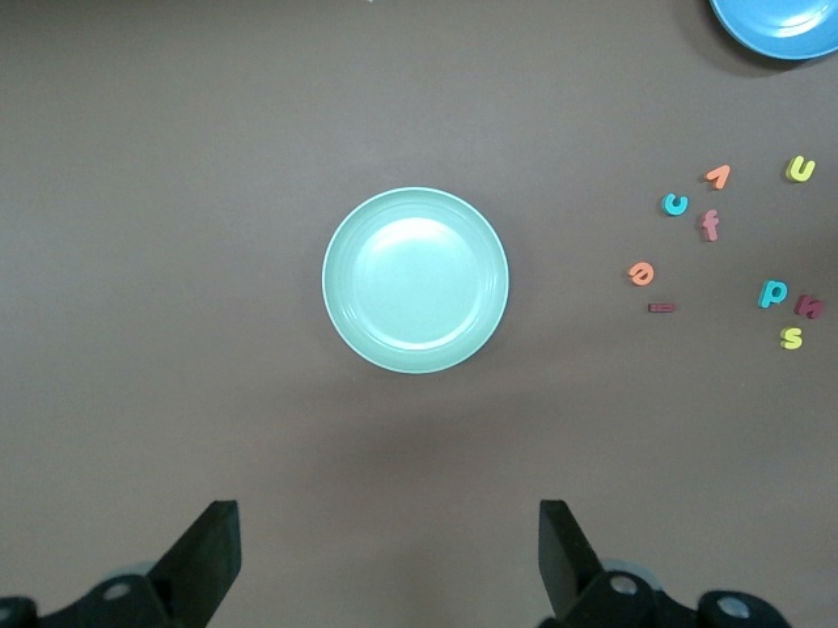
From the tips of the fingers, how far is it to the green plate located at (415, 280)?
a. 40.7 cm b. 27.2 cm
a. 40.7 cm
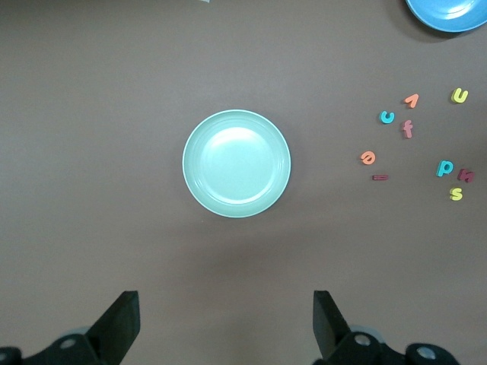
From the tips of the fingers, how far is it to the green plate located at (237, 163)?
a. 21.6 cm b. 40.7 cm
b. 40.7 cm
